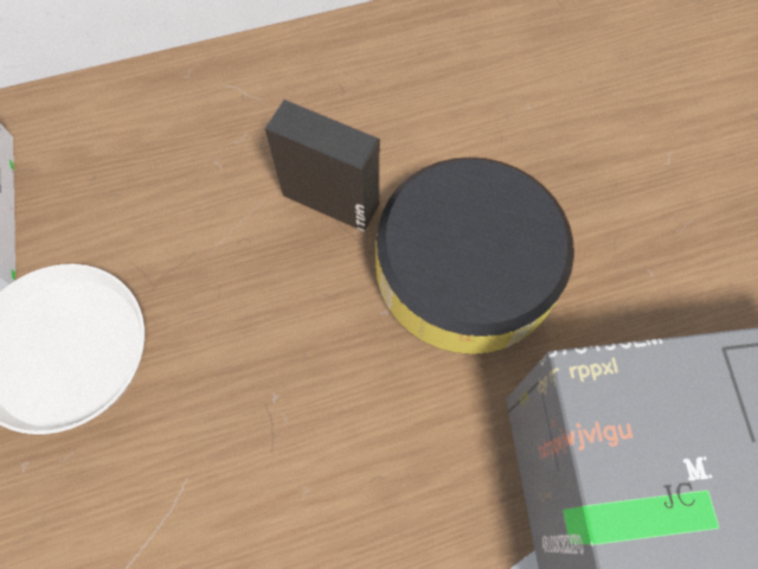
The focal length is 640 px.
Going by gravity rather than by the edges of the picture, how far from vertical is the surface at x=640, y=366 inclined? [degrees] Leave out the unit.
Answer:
90
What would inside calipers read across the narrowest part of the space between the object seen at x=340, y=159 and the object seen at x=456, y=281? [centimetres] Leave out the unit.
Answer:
0.9
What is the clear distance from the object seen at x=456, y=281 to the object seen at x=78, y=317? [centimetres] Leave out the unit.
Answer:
10.5
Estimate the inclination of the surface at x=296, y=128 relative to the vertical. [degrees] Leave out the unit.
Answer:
90
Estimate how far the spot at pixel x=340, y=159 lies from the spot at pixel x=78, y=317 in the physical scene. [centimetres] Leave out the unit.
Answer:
14.1
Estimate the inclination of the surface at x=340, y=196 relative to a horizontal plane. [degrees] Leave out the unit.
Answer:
90
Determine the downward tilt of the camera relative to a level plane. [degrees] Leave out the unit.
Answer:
68
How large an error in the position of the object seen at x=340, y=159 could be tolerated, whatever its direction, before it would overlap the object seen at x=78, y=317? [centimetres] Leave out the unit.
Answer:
8.4
